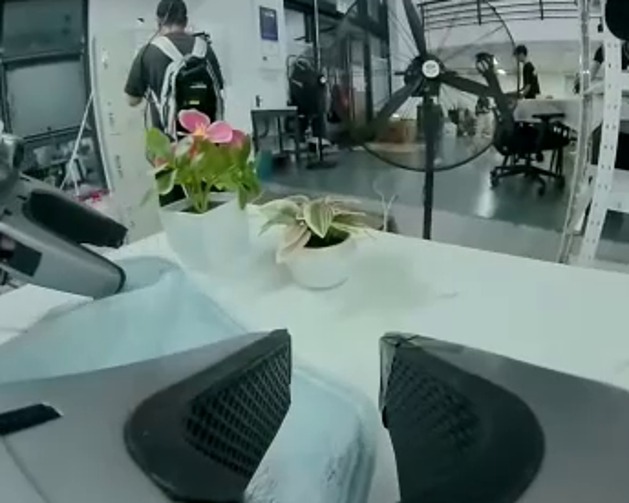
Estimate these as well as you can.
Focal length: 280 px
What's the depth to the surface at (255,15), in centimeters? 260.4 centimeters.
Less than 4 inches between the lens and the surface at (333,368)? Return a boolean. False
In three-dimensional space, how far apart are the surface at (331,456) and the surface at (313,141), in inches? 161.0 inches.
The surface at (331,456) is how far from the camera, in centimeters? 11.9 centimeters.
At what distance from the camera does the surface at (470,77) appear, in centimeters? 81.8 centimeters.
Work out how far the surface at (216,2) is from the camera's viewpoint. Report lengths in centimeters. 225.1 centimeters.
